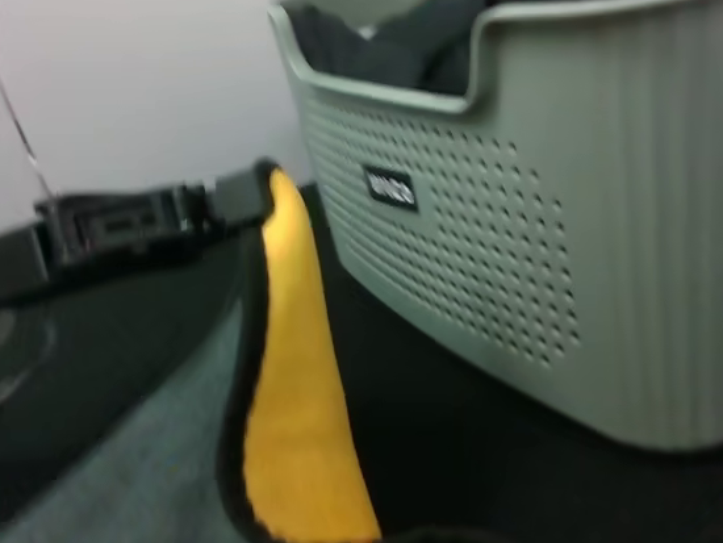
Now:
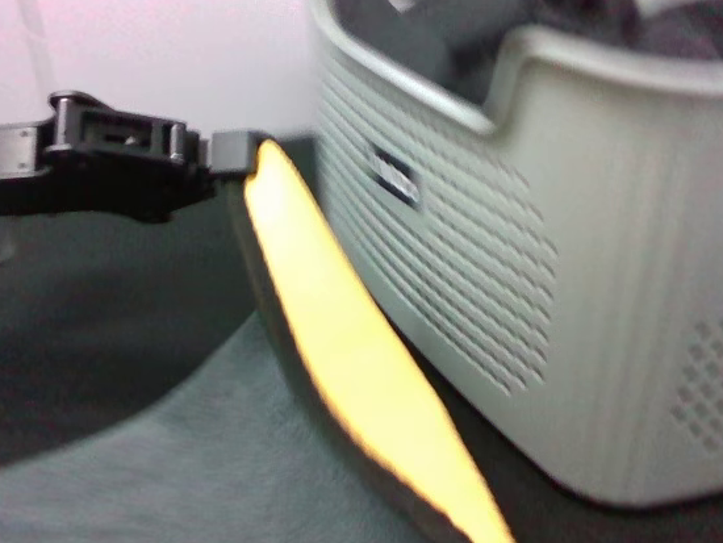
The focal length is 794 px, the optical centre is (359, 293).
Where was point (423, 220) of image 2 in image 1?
[423, 218]
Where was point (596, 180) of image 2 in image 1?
[586, 119]
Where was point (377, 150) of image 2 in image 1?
[368, 168]
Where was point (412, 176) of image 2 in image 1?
[403, 180]
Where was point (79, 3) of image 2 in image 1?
[57, 112]
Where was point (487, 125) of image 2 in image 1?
[463, 100]
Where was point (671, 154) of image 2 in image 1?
[655, 68]
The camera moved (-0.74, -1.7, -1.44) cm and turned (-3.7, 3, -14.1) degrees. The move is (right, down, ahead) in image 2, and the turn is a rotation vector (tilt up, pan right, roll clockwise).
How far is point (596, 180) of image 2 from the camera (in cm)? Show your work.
Match in image 1: (586, 119)
Lens distortion: small
Without the rotation = (586, 119) rotated by (3.7, -3, 14.1) degrees = (586, 124)
Parallax in y = 124 − 180 = -56 px
Pixels from centre = 124 − 293 = -169 px
Depth = (focal length × move down − pixels from centre × move ahead) ÷ parallax = (794 × (-1.7) − (-169) × (-1.44)) ÷ (-56) = (-1349.8 − 243.36) ÷ (-56) = -1593.16 ÷ (-56) = 28.4 cm
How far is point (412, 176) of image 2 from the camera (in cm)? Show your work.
Match in image 1: (403, 180)
Lens distortion: small
Without the rotation = (403, 180) rotated by (3.7, -3, 14.1) degrees = (395, 137)
Parallax in y = 137 − 176 = -39 px
Pixels from centre = 137 − 293 = -156 px
Depth = (focal length × move down − pixels from centre × move ahead) ÷ parallax = (794 × (-1.7) − (-156) × (-1.44)) ÷ (-39) = (-1349.8 − 224.64) ÷ (-39) = -1574.44 ÷ (-39) = 40.4 cm
